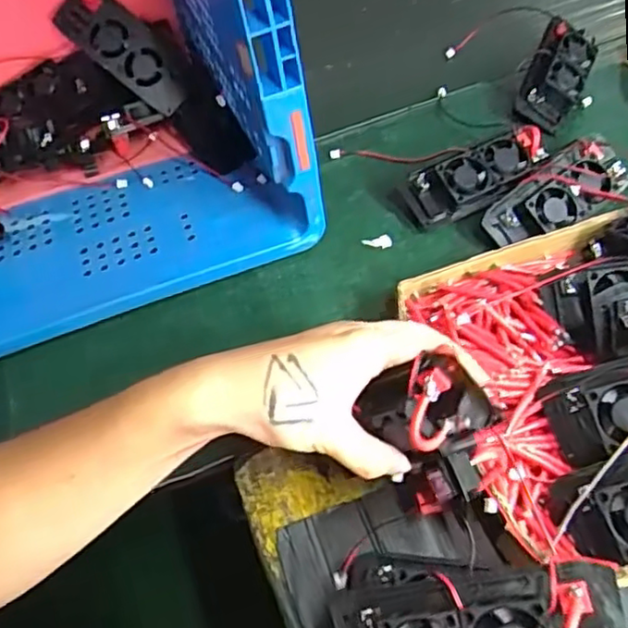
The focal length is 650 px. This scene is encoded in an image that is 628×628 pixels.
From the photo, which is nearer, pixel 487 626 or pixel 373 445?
pixel 487 626

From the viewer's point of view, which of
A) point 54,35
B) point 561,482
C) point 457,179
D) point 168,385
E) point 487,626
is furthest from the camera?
point 54,35

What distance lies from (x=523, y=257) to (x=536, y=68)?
0.717ft

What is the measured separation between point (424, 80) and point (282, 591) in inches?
21.00

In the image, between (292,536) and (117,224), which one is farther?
(117,224)

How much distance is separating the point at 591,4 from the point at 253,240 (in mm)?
503

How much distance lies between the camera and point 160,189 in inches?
24.39

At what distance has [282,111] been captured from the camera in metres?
0.461

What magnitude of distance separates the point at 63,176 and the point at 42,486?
37.5cm

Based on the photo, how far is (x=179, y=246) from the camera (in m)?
0.569

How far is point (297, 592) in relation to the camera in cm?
41.6

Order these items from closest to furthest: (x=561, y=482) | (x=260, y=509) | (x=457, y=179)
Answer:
1. (x=561, y=482)
2. (x=260, y=509)
3. (x=457, y=179)

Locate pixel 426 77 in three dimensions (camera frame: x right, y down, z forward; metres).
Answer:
(0.123, -0.258, 0.706)

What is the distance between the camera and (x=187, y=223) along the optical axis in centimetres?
58.5

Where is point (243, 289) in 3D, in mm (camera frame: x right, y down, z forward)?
(-61, -21, 565)

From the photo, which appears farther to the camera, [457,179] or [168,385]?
[457,179]

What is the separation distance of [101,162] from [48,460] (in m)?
0.366

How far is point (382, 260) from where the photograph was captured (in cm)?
56.3

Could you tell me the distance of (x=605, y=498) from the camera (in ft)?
1.228

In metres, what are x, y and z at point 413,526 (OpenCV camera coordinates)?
(0.066, 0.141, 0.435)

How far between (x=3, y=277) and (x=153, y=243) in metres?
0.140

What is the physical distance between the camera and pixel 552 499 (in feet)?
1.366

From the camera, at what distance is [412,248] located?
566 mm
